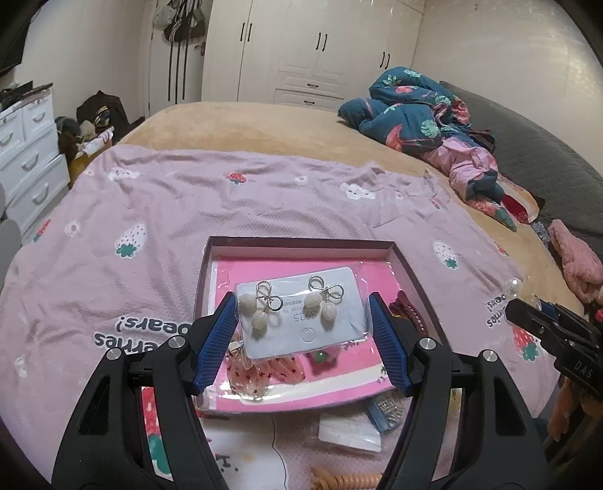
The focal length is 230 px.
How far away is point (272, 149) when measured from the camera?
707 millimetres

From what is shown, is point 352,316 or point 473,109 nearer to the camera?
point 352,316

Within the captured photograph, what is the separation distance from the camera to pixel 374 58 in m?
1.98

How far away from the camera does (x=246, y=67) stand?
185.7 centimetres

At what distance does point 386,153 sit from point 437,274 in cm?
75.2

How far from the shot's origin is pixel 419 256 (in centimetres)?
40.6

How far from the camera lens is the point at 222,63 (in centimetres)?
176.7

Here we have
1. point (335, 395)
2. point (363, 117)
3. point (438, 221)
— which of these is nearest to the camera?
point (335, 395)

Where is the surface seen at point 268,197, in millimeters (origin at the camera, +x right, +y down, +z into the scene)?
(-64, -85, 452)

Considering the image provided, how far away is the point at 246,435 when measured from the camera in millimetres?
162

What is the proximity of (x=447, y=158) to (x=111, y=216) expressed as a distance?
1.23 m

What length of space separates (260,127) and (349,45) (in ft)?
6.71

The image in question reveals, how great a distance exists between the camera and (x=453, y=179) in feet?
2.67

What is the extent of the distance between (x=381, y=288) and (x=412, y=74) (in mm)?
1377

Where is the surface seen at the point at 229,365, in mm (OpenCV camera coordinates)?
(-76, 132, 211)

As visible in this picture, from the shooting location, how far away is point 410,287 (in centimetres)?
33.2

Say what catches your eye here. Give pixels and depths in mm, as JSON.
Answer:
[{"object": "white packet", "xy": [349, 434], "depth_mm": 163}, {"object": "crumpled quilt", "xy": [415, 109], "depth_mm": 966}, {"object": "pink strawberry blanket", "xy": [189, 196], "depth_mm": 407}, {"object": "pink speckled clip", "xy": [271, 371], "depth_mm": 215}, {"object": "pink-lined box", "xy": [302, 241], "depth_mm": 345}, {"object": "dark red hair clip", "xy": [405, 307], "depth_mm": 290}]

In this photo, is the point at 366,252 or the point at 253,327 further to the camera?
the point at 366,252
